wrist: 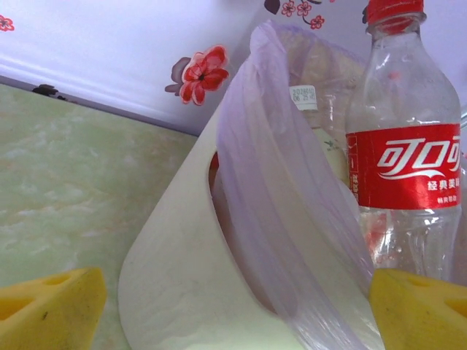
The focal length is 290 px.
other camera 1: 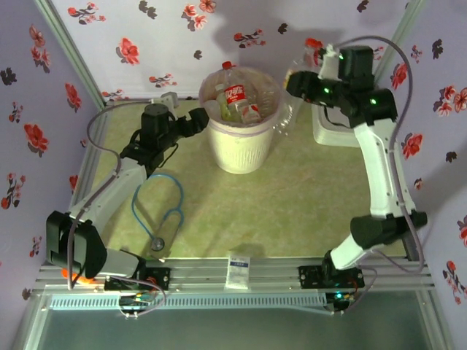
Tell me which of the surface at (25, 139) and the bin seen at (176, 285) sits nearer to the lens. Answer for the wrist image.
That would be the bin seen at (176, 285).

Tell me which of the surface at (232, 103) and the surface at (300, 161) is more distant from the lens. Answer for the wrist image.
The surface at (232, 103), I'd say.

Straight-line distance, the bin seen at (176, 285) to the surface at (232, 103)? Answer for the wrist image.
Estimated: 12.7 cm.

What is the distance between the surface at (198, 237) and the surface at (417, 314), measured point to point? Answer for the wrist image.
I get 11.5 cm.

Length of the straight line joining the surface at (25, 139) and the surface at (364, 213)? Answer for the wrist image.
Close to 40.0 cm.

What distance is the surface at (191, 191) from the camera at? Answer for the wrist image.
17.6 cm.

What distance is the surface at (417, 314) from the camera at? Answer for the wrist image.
Around 7.0 cm.

